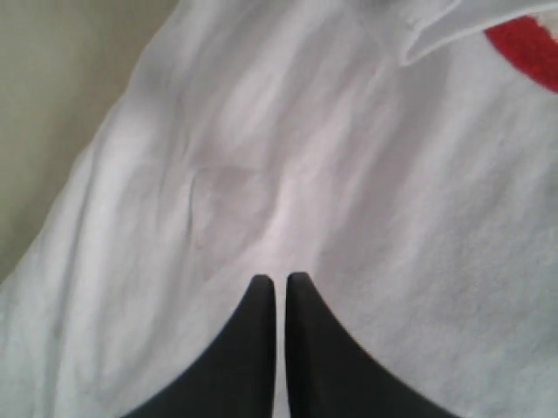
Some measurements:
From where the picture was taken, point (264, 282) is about 11 centimetres away.
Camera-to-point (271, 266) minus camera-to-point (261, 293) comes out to 5 centimetres.
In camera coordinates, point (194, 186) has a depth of 17 centimetres.
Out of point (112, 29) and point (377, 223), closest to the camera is point (377, 223).
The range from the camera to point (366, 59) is 14 centimetres.
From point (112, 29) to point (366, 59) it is 12 centimetres.
